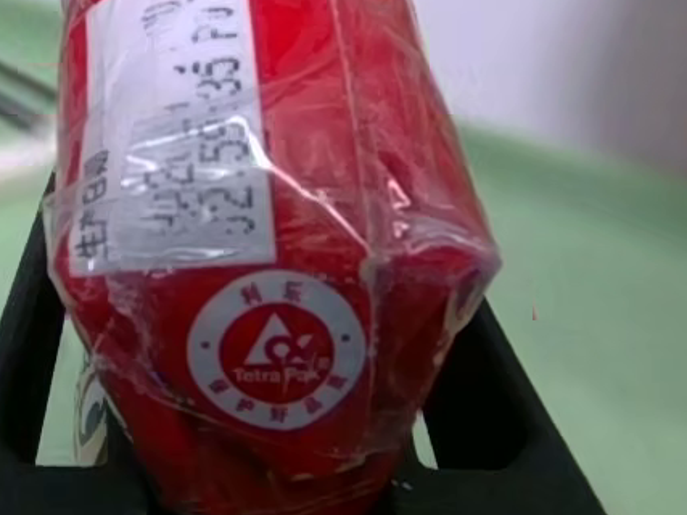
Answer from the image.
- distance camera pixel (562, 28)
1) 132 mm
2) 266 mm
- 2) 266 mm
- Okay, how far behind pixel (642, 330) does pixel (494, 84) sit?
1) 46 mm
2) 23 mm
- 1) 46 mm
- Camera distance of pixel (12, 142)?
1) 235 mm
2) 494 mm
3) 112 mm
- 1) 235 mm
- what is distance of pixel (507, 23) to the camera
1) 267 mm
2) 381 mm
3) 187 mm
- 1) 267 mm
